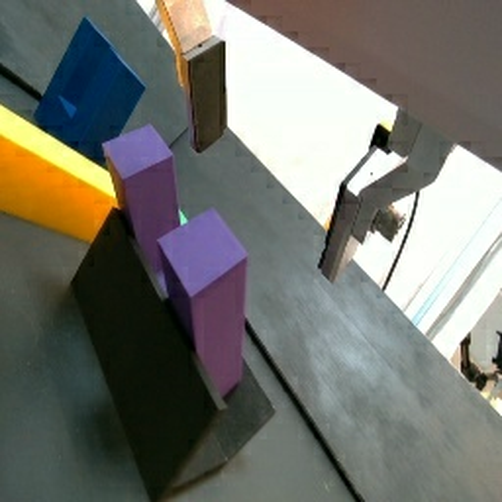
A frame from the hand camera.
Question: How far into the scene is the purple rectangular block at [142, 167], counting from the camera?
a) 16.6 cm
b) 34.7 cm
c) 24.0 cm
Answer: a)

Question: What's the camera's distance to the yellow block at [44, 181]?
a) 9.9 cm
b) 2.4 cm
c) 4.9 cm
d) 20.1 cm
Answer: d)

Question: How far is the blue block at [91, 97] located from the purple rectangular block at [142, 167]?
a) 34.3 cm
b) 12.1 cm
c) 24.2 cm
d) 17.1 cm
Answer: d)

